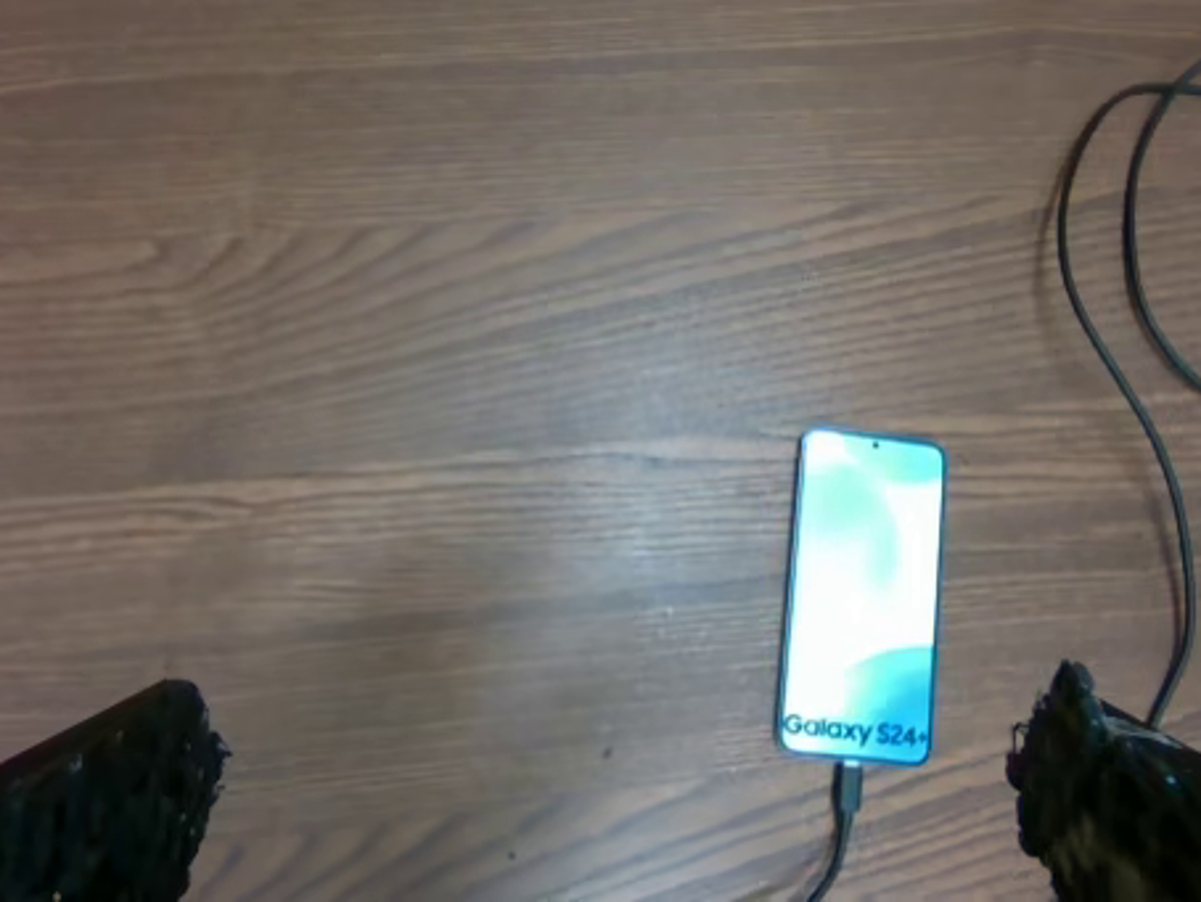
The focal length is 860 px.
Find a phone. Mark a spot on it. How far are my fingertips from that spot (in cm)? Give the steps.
Where the fingertips would meet: pixel (626, 731), depth ≈ 9.5 cm
Phone: pixel (858, 673), depth ≈ 41.5 cm
Forward = object depth − fingertip depth = 41.5 − 9.5 = 32.0 cm
Right of the fingertips ≈ 10.9 cm
Down from the fingertips ≈ 8.5 cm
Total distance = √(forward² + right² + down²) = √(32.0² + 10.9² + 8.5²) = 34.9 cm
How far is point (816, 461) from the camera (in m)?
0.43
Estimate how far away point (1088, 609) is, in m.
0.44
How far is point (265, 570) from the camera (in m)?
0.40
